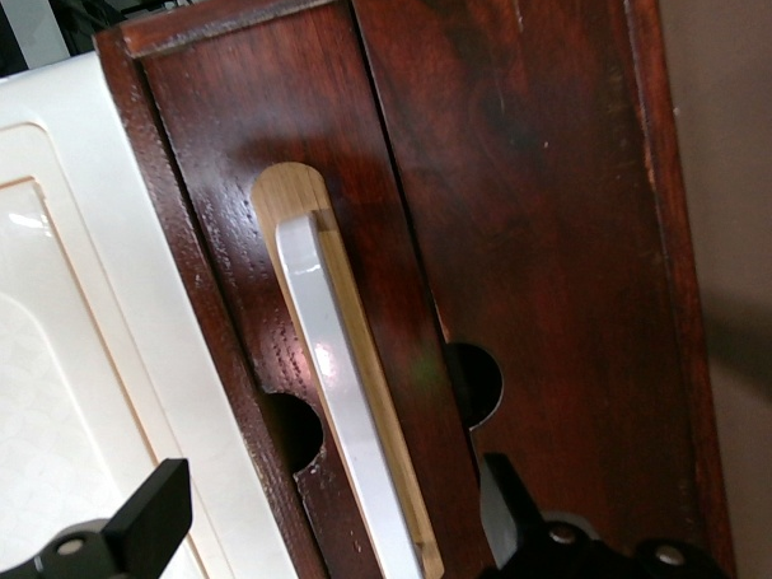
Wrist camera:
<question>Check whether the white bar handle at (340,412) sits less than 0.3 inches away from the jaw tips. True or false?</question>
<answer>false</answer>
